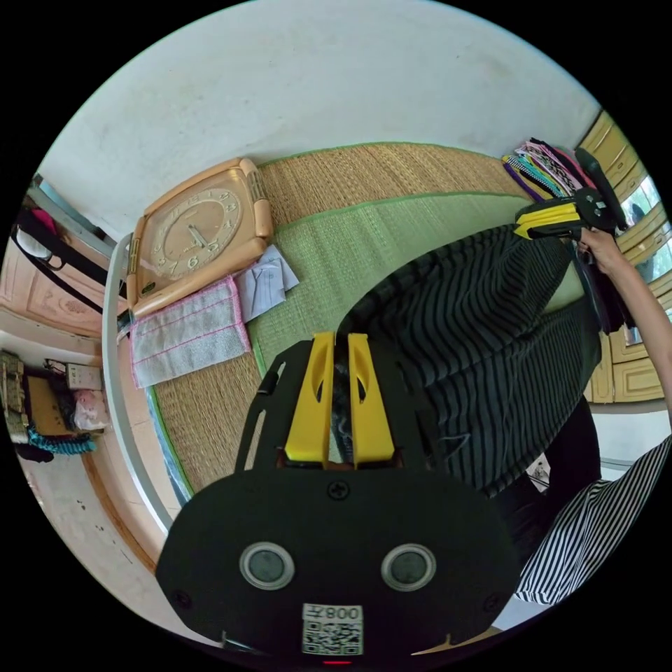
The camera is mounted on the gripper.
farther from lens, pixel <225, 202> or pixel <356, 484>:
pixel <225, 202>
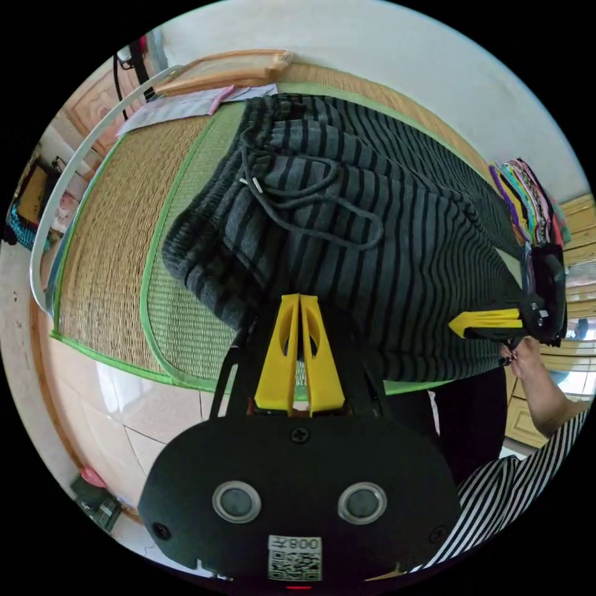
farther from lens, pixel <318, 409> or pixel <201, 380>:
pixel <201, 380>
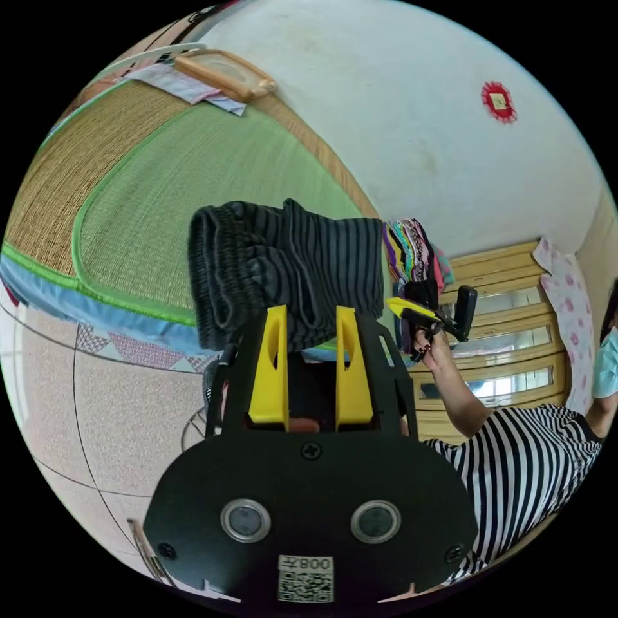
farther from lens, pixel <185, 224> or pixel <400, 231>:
pixel <400, 231>
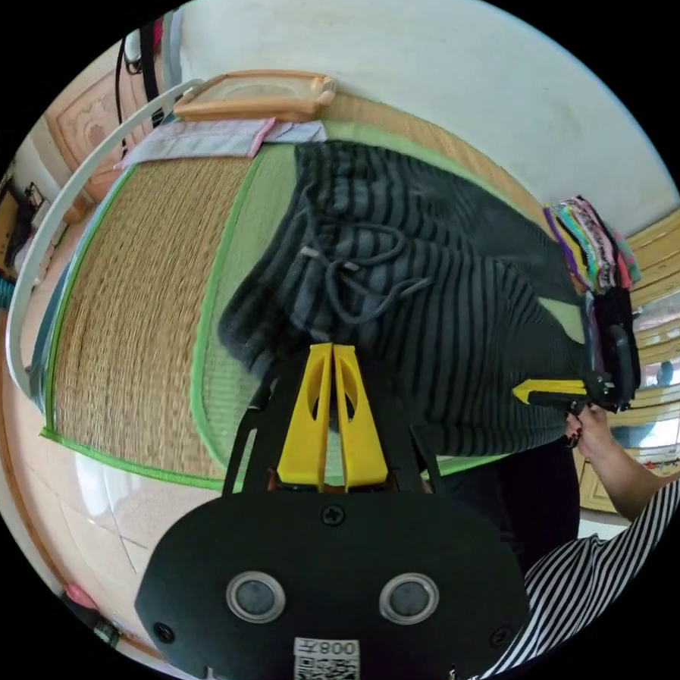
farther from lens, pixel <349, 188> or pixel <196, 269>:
pixel <349, 188>
